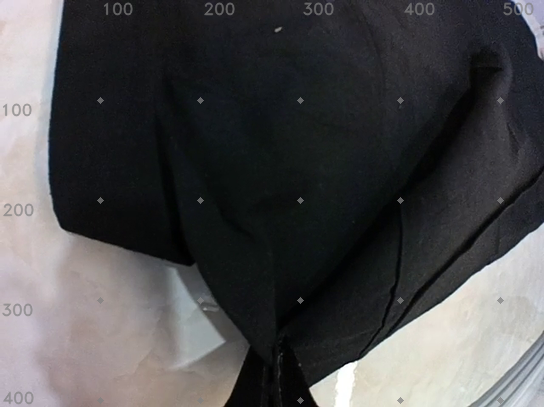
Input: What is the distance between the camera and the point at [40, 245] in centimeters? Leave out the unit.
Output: 7.4
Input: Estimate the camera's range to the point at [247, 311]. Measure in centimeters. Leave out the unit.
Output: 9.0
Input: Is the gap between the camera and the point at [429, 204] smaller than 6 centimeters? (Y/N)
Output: N
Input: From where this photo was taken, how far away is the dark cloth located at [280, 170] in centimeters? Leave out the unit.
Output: 9.8
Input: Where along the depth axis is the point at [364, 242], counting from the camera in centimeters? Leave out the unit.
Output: 11.5
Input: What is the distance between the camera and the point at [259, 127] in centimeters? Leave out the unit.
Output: 9.5
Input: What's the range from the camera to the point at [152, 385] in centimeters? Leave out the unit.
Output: 8.3
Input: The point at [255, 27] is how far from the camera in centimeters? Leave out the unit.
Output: 9.2
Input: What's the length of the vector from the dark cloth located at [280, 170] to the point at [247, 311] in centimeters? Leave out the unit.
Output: 4.8
